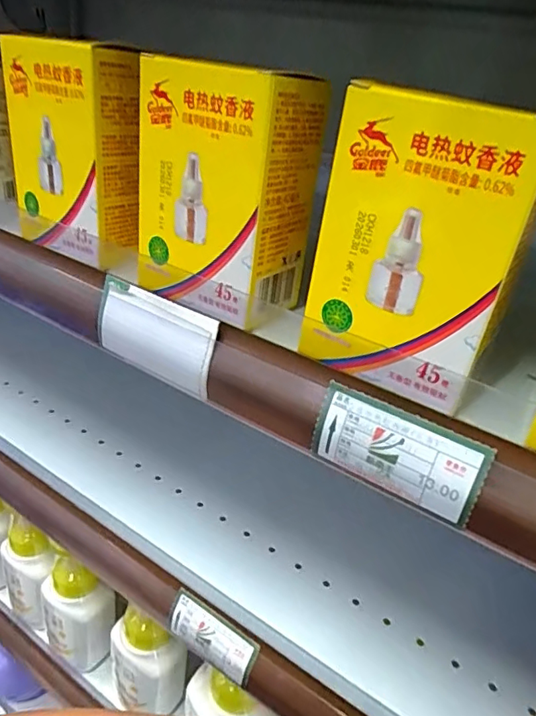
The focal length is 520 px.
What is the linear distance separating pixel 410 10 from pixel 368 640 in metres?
0.520

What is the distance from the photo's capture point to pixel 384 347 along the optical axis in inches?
7.59

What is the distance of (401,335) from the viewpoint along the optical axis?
0.613ft

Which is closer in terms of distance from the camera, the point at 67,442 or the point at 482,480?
the point at 482,480

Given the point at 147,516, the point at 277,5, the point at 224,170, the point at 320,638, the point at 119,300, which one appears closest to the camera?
the point at 224,170

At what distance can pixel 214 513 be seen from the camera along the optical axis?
1.318 feet

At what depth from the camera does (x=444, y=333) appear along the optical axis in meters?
0.178

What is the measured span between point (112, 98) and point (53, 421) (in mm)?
328

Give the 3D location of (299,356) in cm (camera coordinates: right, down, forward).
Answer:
(1.3, -0.1, 21.4)

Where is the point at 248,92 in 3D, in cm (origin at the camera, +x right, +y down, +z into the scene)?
(-0.7, -9.7, 19.0)

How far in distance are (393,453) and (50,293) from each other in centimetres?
20.1

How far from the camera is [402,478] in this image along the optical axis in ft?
0.639

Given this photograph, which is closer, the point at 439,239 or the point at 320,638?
the point at 439,239

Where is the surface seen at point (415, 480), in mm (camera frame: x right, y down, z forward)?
(54, 45, 192)

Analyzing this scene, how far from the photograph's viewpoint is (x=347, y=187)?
18.3 centimetres

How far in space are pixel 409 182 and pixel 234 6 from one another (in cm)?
54.4

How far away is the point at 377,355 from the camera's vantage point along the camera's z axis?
194 mm

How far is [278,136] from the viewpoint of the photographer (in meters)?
0.198

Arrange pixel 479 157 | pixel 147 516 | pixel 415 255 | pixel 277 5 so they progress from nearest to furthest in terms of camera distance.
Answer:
pixel 479 157 < pixel 415 255 < pixel 147 516 < pixel 277 5

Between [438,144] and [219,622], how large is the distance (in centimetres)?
29.5

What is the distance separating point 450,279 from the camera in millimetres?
170

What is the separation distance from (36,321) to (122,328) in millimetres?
271

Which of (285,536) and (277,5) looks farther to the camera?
(277,5)
